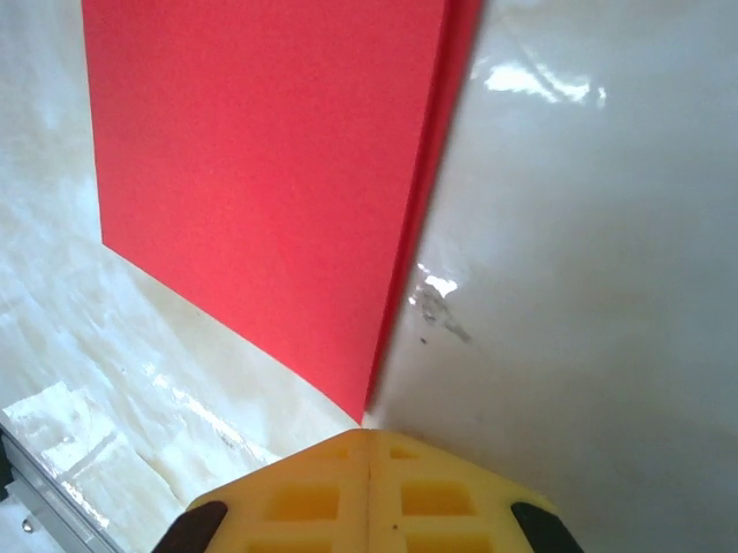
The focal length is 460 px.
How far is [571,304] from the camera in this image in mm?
67

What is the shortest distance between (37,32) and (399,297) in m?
0.123

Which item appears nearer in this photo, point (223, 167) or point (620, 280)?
point (620, 280)

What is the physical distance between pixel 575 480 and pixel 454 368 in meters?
0.027

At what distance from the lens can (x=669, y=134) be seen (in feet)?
0.178

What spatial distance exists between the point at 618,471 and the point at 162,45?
0.118m

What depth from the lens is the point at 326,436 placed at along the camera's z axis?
0.107 meters

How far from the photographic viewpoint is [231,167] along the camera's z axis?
95 millimetres

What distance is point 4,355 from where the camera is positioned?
0.742ft

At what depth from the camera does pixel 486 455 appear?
84 mm

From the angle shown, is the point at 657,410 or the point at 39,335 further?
the point at 39,335

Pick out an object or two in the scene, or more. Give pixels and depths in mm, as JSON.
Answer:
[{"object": "sheet", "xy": [265, 173], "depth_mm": 90}]

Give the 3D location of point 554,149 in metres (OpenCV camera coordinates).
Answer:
(0.025, -0.018, 0.062)

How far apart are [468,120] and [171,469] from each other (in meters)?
0.155

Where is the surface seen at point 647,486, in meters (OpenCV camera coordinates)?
(0.043, 0.032, 0.069)

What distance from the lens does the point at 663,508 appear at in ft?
0.226

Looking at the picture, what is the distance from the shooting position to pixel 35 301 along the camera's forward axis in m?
0.182
